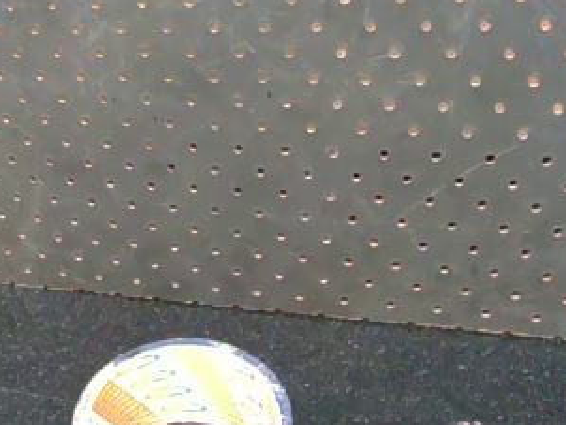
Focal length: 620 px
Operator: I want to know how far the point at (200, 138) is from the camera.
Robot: Its depth is about 351 millimeters.
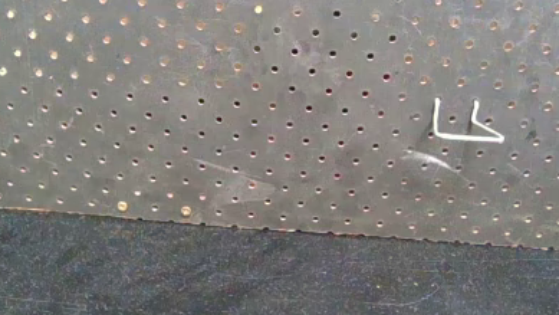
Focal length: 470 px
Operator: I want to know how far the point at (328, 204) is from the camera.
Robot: Its depth is about 367 millimeters.
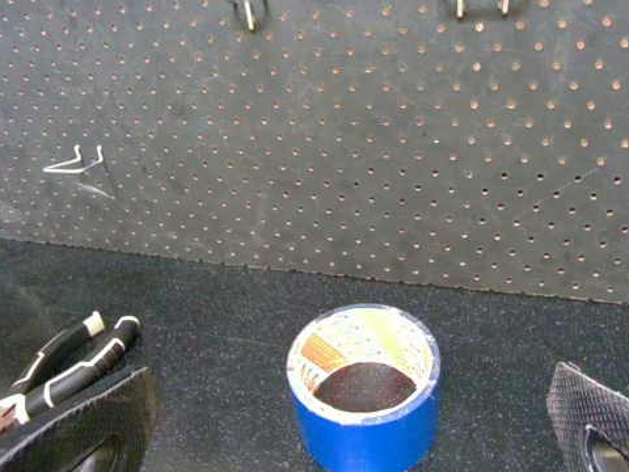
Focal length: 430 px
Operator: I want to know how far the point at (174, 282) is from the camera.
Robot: Its depth is about 427 millimeters.
